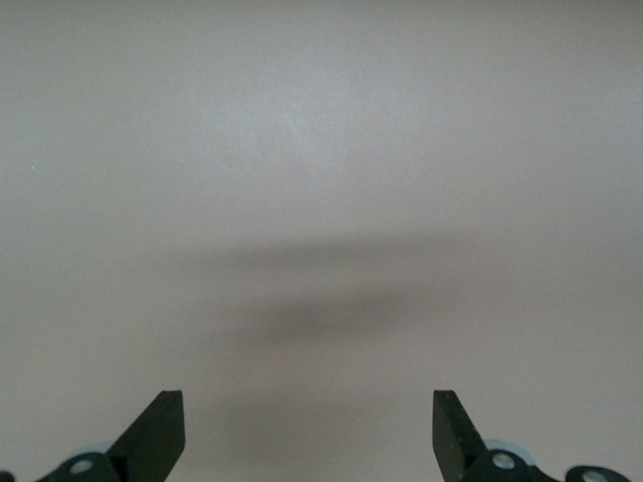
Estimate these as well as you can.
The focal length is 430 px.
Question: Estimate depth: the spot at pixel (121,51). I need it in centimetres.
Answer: 50.1

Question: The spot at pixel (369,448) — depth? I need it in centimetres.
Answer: 57.3

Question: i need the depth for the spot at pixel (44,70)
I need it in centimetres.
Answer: 50.4

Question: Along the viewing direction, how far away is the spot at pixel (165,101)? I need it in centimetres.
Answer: 50.9

